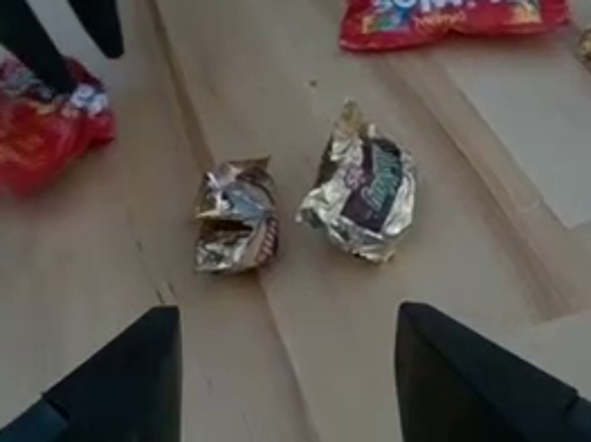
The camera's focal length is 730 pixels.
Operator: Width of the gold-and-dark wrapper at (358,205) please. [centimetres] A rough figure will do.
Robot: Close to 3 cm.
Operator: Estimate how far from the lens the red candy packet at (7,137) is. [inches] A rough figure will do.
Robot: The depth is 10 in.
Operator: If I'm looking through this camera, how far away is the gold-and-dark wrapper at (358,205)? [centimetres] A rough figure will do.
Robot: I'd say 22 cm.
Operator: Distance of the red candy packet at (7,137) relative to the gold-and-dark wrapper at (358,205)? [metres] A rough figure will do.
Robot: Roughly 0.13 m in a straight line.
